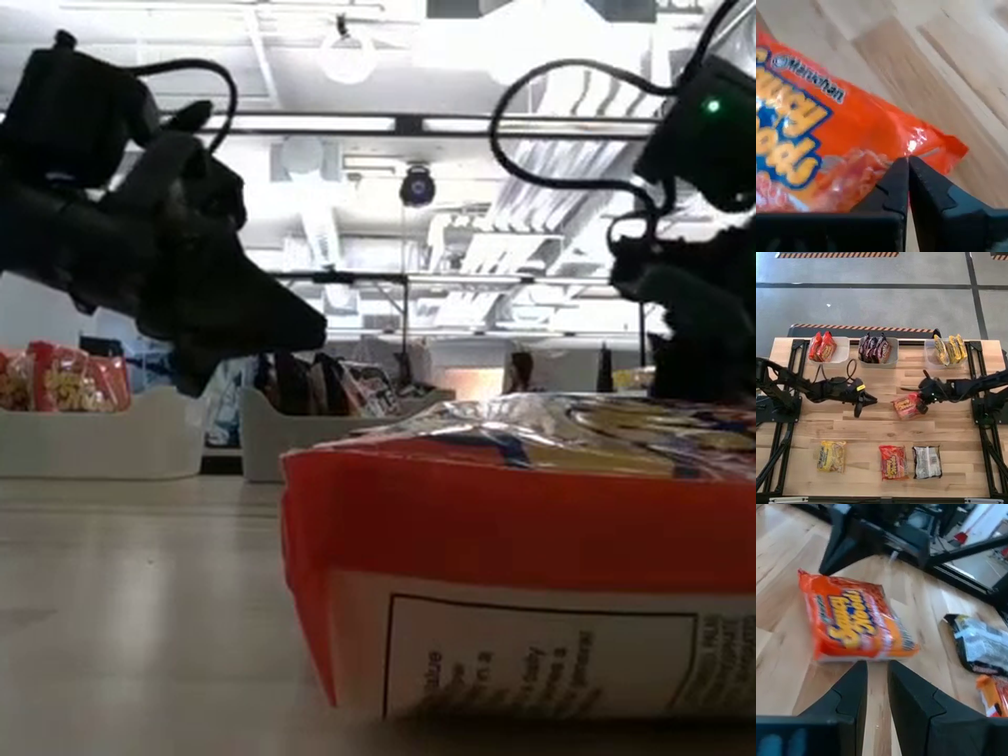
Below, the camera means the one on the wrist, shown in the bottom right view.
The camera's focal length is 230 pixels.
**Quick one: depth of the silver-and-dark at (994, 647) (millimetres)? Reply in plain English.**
Estimated at 355 millimetres.

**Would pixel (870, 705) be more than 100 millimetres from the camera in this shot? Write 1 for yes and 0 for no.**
1

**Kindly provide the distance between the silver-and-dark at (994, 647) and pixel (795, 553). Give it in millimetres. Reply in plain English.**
Estimated: 333 millimetres.

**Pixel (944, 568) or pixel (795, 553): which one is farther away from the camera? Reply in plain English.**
Pixel (944, 568) is more distant.

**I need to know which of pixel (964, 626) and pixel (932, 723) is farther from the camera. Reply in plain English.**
The more distant is pixel (964, 626).

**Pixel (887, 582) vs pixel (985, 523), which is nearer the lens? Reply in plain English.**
pixel (887, 582)

